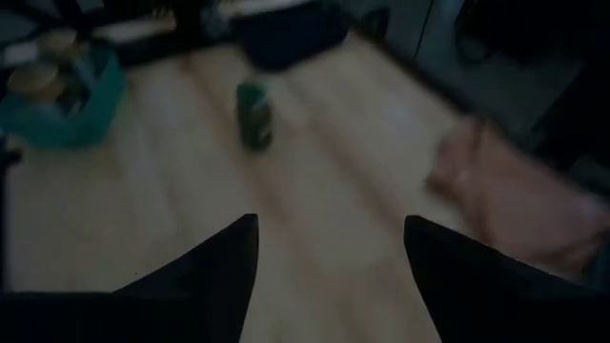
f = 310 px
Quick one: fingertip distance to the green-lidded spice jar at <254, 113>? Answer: 365 millimeters.
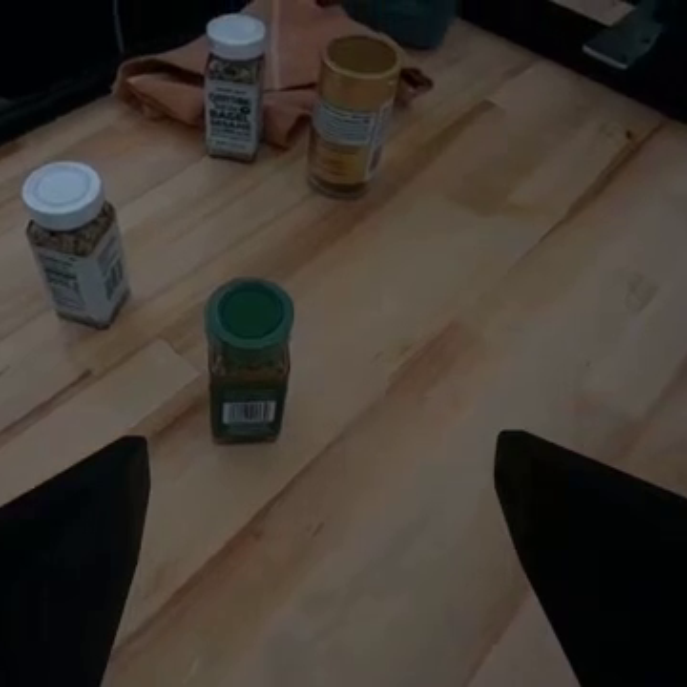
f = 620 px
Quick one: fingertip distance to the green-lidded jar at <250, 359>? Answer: 198 millimeters.
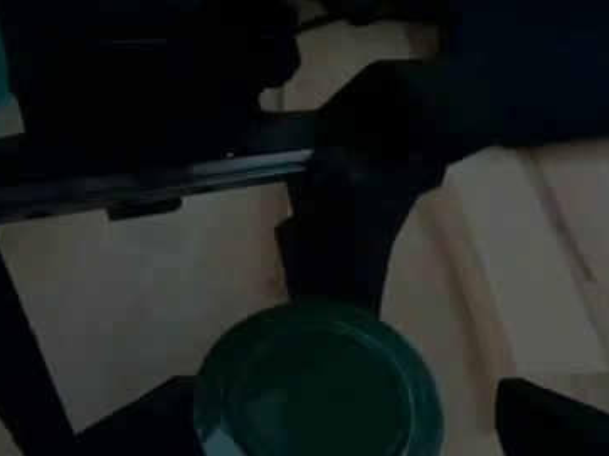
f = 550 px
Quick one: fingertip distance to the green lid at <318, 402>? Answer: 14 millimeters.
